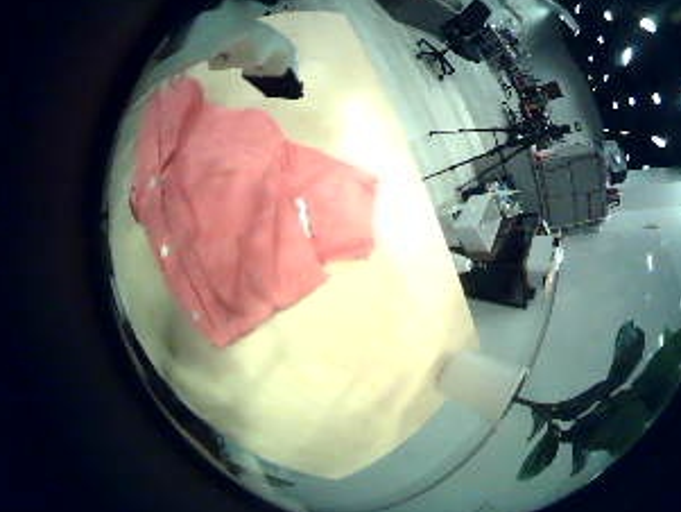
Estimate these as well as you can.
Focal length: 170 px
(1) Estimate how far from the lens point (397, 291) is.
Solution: approximately 318mm
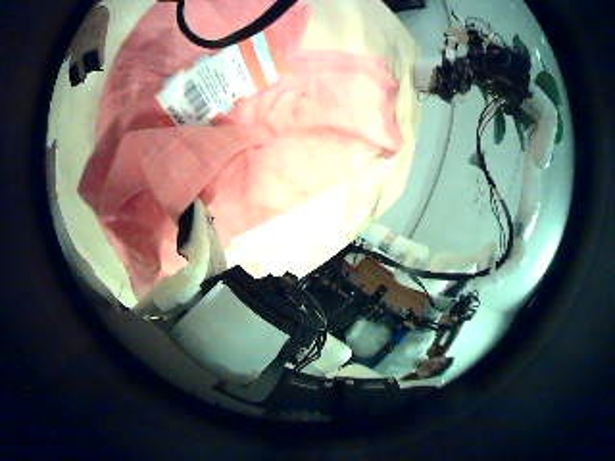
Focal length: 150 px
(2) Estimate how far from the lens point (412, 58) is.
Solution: approximately 401mm
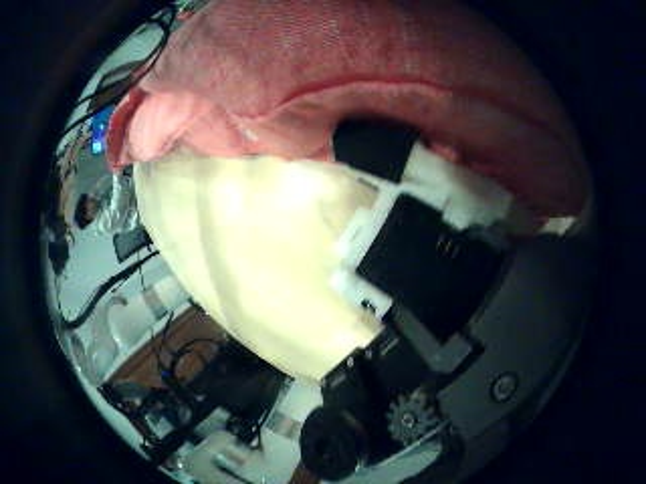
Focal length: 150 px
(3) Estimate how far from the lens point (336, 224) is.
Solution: approximately 77mm
